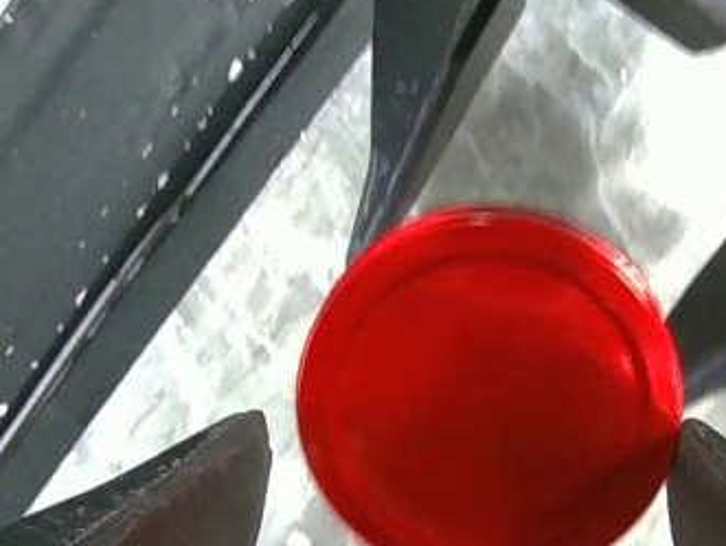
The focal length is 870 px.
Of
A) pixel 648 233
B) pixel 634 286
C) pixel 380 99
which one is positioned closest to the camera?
pixel 634 286

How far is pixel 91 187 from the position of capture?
0.863ft

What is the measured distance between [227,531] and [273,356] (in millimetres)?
133

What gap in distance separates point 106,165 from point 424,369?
15.8cm

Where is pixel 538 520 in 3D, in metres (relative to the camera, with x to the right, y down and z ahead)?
(0.028, 0.040, 0.135)

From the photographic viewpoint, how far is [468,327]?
134mm

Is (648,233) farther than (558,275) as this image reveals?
Yes

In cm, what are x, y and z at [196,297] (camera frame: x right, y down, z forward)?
(-4.8, 0.8, 26.4)

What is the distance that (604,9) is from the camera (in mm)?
249

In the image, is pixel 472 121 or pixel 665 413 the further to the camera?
pixel 472 121

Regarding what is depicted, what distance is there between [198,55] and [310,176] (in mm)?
46

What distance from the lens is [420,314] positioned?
0.440 ft

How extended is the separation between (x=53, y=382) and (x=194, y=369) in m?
0.042

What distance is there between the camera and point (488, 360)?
134 millimetres

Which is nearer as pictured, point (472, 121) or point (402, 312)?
point (402, 312)

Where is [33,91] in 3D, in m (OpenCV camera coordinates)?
(-0.091, -0.051, 0.262)

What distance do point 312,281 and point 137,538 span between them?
0.164m

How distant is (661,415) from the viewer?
0.131m

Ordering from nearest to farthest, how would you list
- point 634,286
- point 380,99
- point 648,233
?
point 634,286
point 380,99
point 648,233

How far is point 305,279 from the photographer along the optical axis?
0.262 meters

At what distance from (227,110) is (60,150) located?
48mm

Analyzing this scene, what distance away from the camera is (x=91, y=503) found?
107mm

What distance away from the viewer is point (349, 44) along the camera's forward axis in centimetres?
25.8
